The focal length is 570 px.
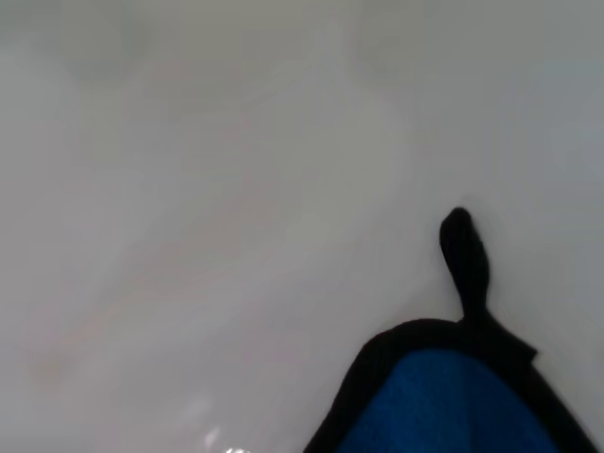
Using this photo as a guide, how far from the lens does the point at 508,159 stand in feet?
0.755

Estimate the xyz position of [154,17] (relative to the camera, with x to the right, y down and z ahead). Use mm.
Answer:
(-73, -100, 273)

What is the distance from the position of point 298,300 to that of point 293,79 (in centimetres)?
9.8

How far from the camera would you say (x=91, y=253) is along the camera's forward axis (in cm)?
24.9

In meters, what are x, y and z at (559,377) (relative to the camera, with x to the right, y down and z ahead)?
(0.090, 0.054, 0.207)

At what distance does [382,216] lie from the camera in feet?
0.764

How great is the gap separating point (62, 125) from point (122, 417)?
0.132 metres

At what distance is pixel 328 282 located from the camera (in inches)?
9.03

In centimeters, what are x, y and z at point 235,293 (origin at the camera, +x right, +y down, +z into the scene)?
(-3.0, 2.7, 23.4)

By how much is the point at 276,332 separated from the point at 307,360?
17mm

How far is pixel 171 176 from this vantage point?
25.1 centimetres

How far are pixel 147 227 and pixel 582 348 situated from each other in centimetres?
17.8

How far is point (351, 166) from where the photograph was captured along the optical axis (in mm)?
240

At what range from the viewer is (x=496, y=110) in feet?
0.775

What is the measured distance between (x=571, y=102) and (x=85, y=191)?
208mm

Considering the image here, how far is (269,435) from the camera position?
0.218m

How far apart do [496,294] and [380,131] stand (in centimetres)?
8.1

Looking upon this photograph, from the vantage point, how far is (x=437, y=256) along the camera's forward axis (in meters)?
0.225
